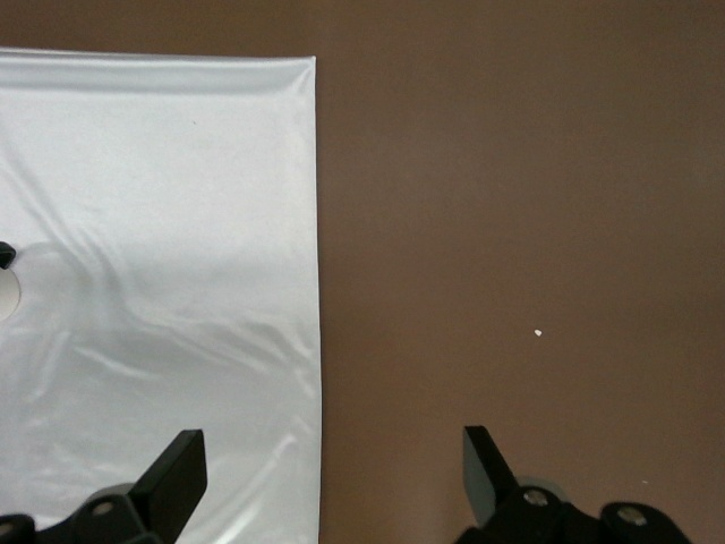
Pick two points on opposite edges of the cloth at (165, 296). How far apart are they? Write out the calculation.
Actual size ~ 37.2 cm
Opposite edges: (22, 296), (317, 296)
Size in the image = 317 - 22 = 295 px
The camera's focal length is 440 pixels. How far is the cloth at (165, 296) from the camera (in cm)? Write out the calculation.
Distance = focal length * actual size / size in the image = 440 * 37.2 / 295 = 55.5 cm
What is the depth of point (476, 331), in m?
0.604
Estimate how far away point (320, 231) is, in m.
0.569
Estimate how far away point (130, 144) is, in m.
0.533
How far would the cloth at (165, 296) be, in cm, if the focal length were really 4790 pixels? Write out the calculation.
Distance = focal length * actual size / size in the image = 4790 * 37.2 / 295 = 604.0 cm
